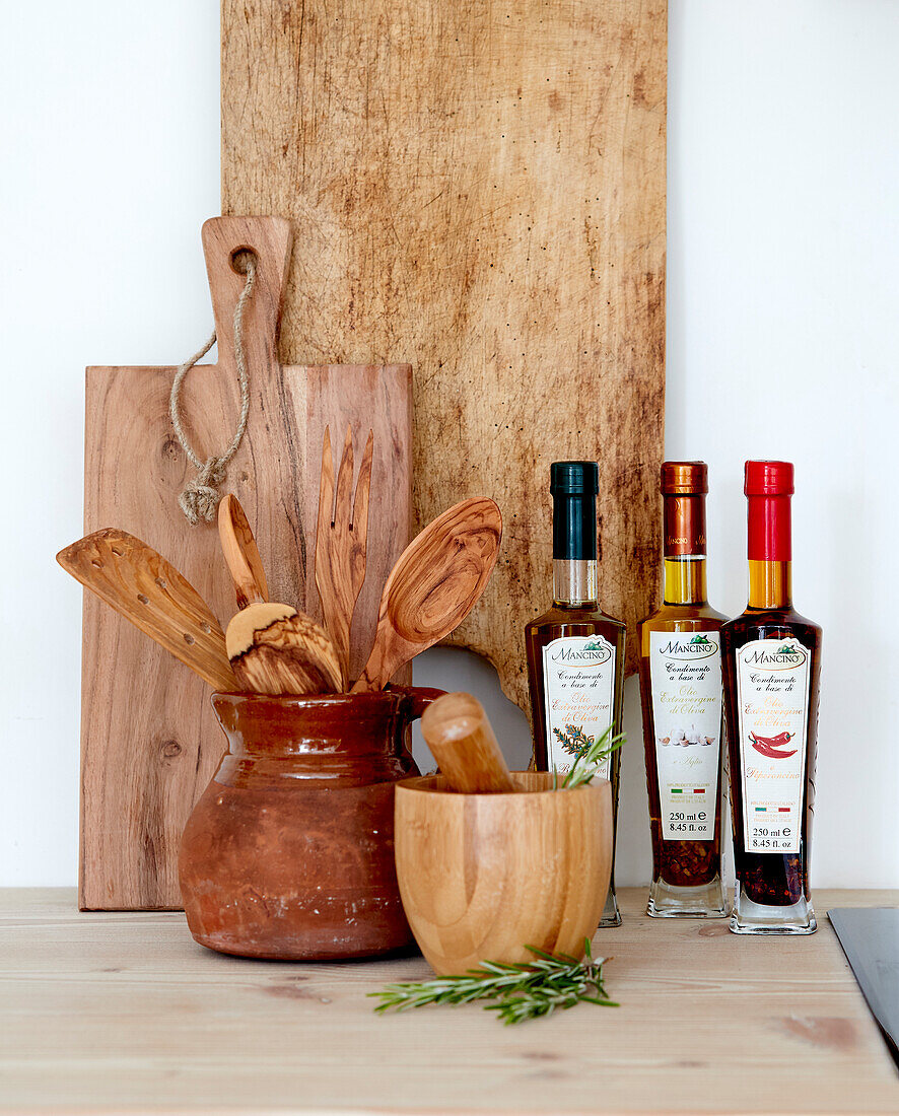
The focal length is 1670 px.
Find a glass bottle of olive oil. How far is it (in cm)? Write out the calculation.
Location: (575, 645)
Edges: (568, 461), (602, 923)
Apparent size = √((602 - 568)² + (923 - 461)²) = 463 px
True size ≈ 26.3 cm
Distance from the camera = focal length × true size / apparent size = 1670 × 26.3 / 463 = 94.9 cm
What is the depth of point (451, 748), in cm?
81.1
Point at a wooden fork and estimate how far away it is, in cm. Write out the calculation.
Location: (342, 540)
Edges: (344, 683), (348, 426)
Apparent size = √((348 - 344)² + (683 - 426)²) = 257 px
True size ≈ 14.8 cm
Distance from the camera = focal length × true size / apparent size = 1670 × 14.8 / 257 = 96.2 cm
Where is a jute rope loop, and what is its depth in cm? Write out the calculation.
Location: (215, 465)
Edges: (193, 525), (247, 257)
Apparent size = √((247 - 193)² + (525 - 257)²) = 273 px
True size ≈ 16.4 cm
Distance from the camera = focal length × true size / apparent size = 1670 × 16.4 / 273 = 100.3 cm
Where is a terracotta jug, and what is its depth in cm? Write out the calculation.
Location: (301, 826)
Edges: (262, 956), (344, 694)
Apparent size = √((344 - 262)² + (956 - 694)²) = 275 px
True size ≈ 14.2 cm
Distance from the camera = focal length × true size / apparent size = 1670 × 14.2 / 275 = 86.2 cm
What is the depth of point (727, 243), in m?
1.059
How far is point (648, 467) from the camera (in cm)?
103.0
